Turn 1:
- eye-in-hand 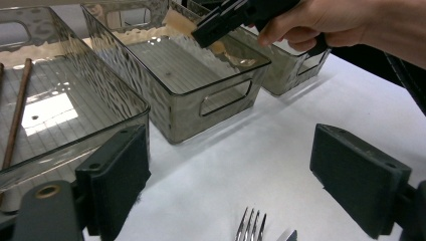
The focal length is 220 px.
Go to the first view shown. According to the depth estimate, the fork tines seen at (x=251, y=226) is 8 inches from the camera.
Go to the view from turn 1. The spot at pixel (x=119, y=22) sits 15 inches from the camera.
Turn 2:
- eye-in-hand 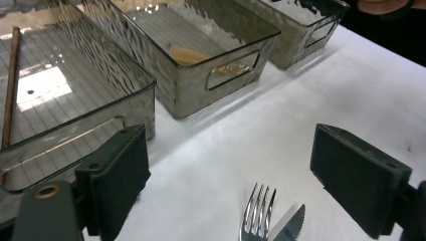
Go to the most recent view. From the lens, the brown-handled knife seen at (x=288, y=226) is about 8 inches away.
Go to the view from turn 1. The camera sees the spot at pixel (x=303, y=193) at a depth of 9 inches.
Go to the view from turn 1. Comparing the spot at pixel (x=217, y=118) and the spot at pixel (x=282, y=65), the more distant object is the spot at pixel (x=282, y=65).
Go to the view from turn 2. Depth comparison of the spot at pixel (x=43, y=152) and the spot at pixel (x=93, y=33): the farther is the spot at pixel (x=93, y=33).
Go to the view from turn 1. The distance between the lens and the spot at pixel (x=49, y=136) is 9 inches.
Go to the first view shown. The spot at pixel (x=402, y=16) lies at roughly 7 inches from the camera.
